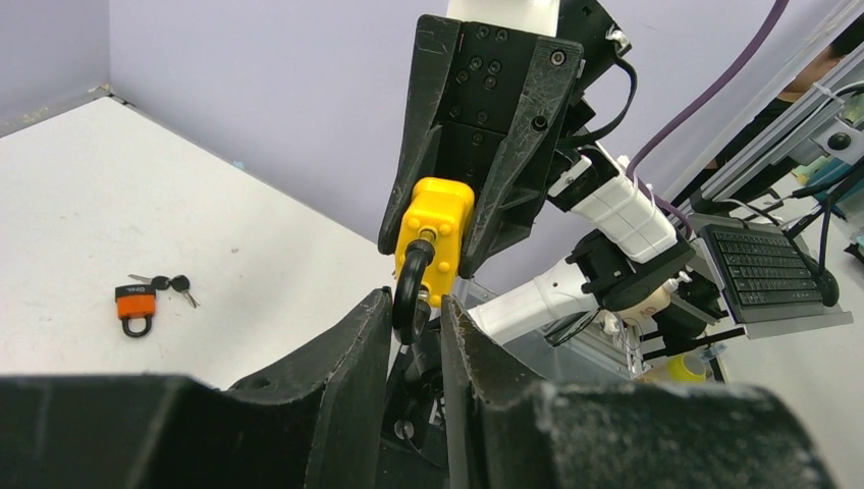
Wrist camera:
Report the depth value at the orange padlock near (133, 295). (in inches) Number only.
22.8
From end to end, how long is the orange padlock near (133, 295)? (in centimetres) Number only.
7.1
